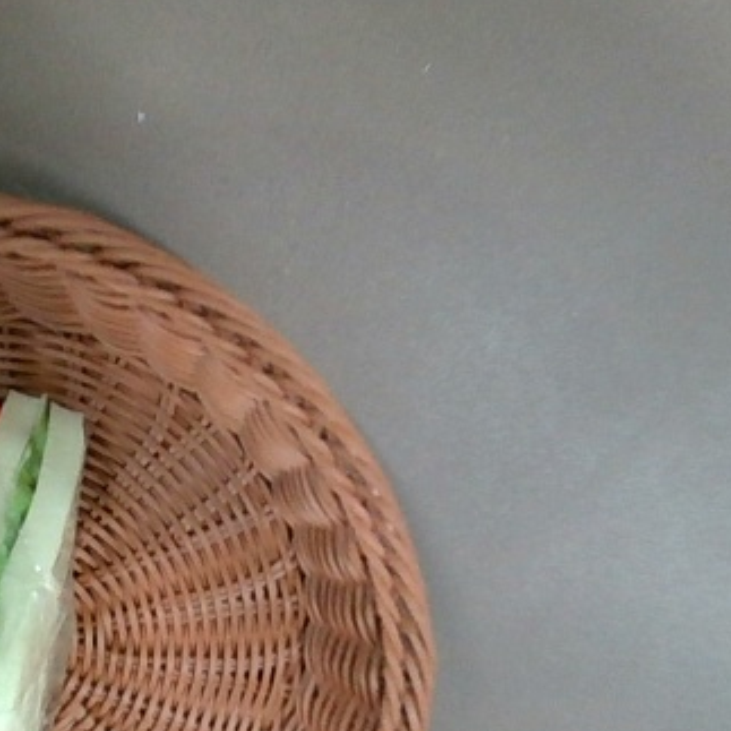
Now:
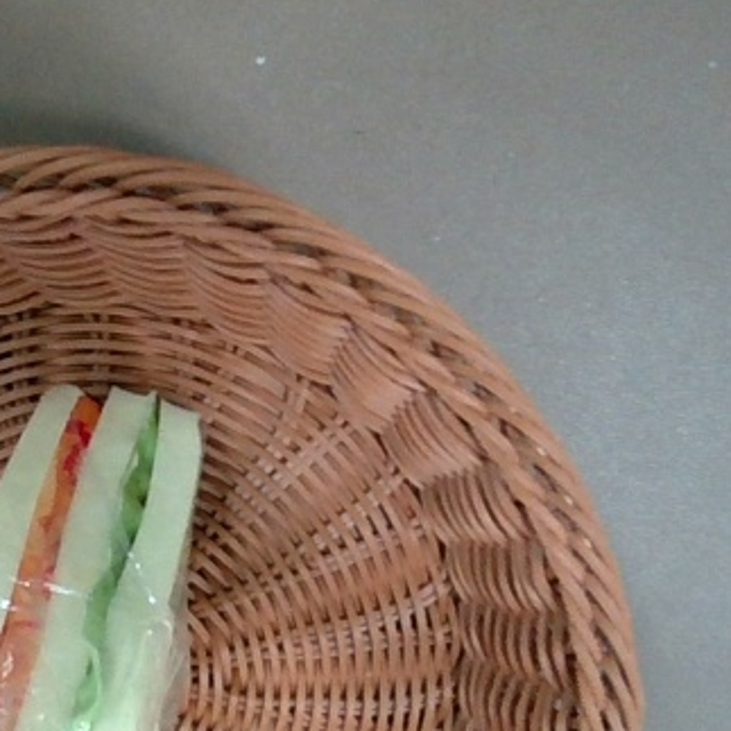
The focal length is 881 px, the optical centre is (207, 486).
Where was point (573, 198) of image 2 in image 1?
[398, 241]
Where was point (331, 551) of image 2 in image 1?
[196, 531]
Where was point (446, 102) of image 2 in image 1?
[295, 158]
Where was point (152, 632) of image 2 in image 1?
[37, 594]
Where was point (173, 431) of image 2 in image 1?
[60, 429]
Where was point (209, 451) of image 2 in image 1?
[93, 446]
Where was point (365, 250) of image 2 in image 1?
[212, 287]
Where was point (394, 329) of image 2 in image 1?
[235, 351]
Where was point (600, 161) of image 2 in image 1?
[419, 212]
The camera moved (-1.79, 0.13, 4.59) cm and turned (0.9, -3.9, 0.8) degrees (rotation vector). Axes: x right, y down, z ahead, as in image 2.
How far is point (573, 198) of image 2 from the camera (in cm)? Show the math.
Match in image 1: (398, 241)
Lens distortion: small
Corrected for the turn = (398, 241) rotated by (-0.9, 3.9, -0.8) degrees = (457, 249)
Disparity in x = 457 − 573 = -116 px
Pixels from centre = 457 − 207 = 250 px
Depth = (focal length × move right − pixels from centre × move ahead) / disparity = (881 × (-1.79) − 250 × 4.59) / (-116) = (-1576.99 − 1147.5) / (-116) = -2724.49 / (-116) = 23.5 cm
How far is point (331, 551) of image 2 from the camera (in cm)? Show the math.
Match in image 1: (196, 531)
Lens distortion: small
Corrected for the turn = (196, 531) rotated by (-0.9, 3.9, -0.8) degrees = (257, 545)
Disparity in x = 257 − 331 = -74 px
Pixels from centre = 257 − 207 = 50 px
Depth = (focal length × move right − pixels from centre × move ahead) / disparity = (881 × (-1.79) − 50 × 4.59) / (-74) = (-1576.99 − 229.5) / (-74) = -1806.49 / (-74) = 24.4 cm
